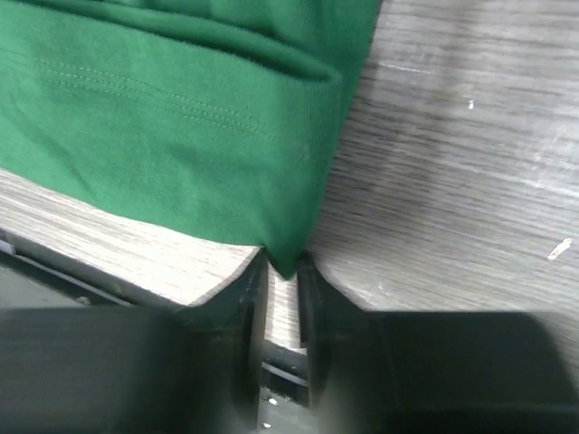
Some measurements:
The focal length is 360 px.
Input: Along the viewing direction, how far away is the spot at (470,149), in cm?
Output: I'd estimate 10.8 cm.
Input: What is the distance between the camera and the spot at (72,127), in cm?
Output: Close to 15.7 cm.
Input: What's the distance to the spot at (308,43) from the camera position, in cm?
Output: It's roughly 10.8 cm from the lens.
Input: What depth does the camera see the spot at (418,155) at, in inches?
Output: About 4.5 in from the camera.
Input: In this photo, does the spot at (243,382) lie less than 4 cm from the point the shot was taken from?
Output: no
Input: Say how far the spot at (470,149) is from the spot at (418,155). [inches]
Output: That's roughly 0.6 in.
